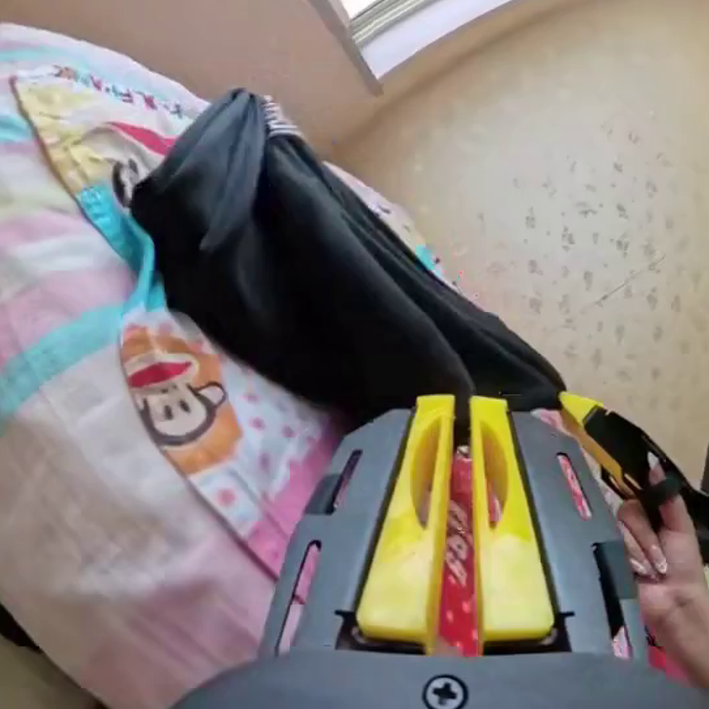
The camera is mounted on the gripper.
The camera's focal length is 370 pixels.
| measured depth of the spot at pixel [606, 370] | 144 centimeters |
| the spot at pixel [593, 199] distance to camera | 132 centimeters |
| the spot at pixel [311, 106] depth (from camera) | 127 centimeters |
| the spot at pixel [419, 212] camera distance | 161 centimeters |
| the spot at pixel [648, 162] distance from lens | 117 centimeters |
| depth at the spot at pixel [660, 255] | 125 centimeters |
